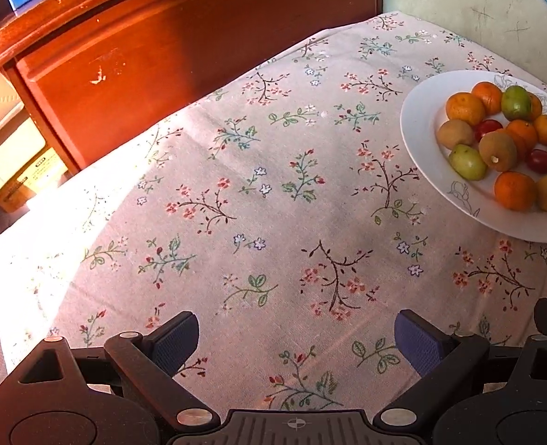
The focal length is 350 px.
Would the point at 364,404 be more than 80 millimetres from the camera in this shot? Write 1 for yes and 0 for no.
1
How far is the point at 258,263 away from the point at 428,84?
Roughly 22.7 centimetres.
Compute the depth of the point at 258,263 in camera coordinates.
Estimated at 22.7 centimetres.
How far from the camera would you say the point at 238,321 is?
The point at 238,321 sits about 20.4 centimetres away.
